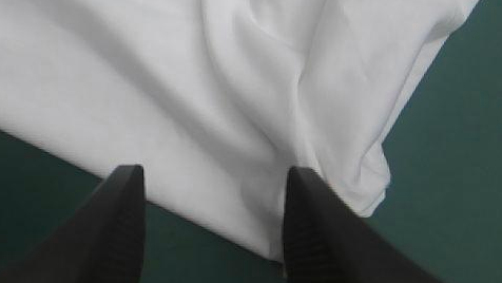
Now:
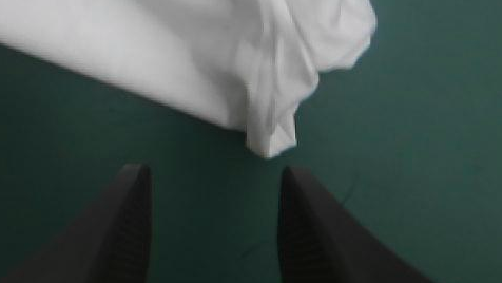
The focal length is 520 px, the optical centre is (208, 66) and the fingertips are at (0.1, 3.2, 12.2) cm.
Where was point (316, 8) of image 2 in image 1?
[341, 169]
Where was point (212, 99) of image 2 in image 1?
[257, 233]
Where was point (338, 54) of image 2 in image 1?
[359, 206]
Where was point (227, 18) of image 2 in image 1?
[270, 165]
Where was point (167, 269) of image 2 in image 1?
out of view
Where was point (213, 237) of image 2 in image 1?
out of view
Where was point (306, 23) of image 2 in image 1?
[333, 180]
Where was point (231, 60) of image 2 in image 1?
[274, 202]
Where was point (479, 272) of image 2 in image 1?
out of view
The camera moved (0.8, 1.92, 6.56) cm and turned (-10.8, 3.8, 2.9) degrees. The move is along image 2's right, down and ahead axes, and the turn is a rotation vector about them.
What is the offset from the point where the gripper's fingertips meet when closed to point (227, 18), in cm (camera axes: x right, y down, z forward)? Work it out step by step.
Match in image 1: (270, 165)
Lens distortion: small
Corrected for the turn = (270, 165) rotated by (10.8, -3.8, -2.9) degrees = (237, 63)
Disparity in y = 63 - 18 = 45 px
Pixels from centre = 63 - 66 = -3 px
Depth = (focal length · move down - pixels from centre · move ahead) / disparity = (520 · 1.92 - (-3) · 6.56) / 45 = (998.4 - (-19.68)) / 45 = 1018.08 / 45 = 22.6 cm
Right of the camera = (x - centre x) · depth / focal length = (227 - 208) · 22.6 / 520 = 0.8 cm
Down from the camera = (y - centre y) · depth / focal length = (18 - 66) · 22.6 / 520 = -2.1 cm
Offset = (right, down, depth) - fingertips = (0.8, -2.1, 22.6) - (0.1, 3.2, 12.2) = (0.7, -5.3, 10.4) cm
Would closing now pinch that exact spot? no
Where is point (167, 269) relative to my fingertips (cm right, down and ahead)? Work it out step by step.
Match in image 1: out of view, so can't triangulate
Depth by eye ≈ 24.1 cm
Right of the camera = (x - centre x) · depth / focal length = (167 - 208) · 24.1 / 520 = -1.9 cm
Down from the camera = (y - centre y) · depth / focal length = (269 - 66) · 24.1 / 520 = 9.4 cm
Offset = (right, down, depth) - fingertips = (-1.9, 9.4, 24.1) - (0.1, 3.2, 12.2) = (-2.0, 6.2, 11.9) cm
Would closing now pinch that exact spot? no
